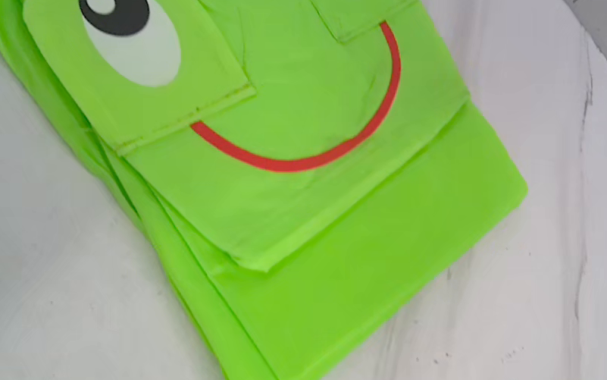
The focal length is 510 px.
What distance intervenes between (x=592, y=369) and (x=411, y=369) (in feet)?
0.486

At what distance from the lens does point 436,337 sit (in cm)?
28.1

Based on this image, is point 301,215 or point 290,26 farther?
point 290,26

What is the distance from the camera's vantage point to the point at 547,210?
34.9 cm

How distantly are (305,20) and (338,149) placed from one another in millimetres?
75

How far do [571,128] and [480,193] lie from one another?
13.4 cm

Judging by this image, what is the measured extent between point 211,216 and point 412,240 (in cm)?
11.3

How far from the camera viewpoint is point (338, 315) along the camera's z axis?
25.2 cm

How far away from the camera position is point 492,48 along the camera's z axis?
1.251 ft

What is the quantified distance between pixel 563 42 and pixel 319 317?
0.322 meters

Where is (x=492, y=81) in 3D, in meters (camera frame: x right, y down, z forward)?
(0.140, -0.072, 0.369)

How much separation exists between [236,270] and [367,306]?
0.070 m

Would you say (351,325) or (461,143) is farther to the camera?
(461,143)

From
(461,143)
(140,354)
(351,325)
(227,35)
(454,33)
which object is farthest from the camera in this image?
(454,33)

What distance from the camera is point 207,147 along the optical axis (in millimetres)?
257

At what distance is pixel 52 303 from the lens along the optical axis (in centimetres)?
21.9

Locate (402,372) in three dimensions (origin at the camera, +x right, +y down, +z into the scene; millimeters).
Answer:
(56, 94, 267)

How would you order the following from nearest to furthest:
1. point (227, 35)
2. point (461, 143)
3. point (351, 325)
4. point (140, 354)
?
point (140, 354)
point (351, 325)
point (227, 35)
point (461, 143)

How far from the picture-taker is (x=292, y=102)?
0.936 ft

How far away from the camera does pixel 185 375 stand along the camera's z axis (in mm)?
227

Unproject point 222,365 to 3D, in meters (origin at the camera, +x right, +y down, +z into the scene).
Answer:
(-0.035, 0.074, 0.225)

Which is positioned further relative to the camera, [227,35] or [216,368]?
[227,35]

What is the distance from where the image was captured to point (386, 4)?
13.08 inches
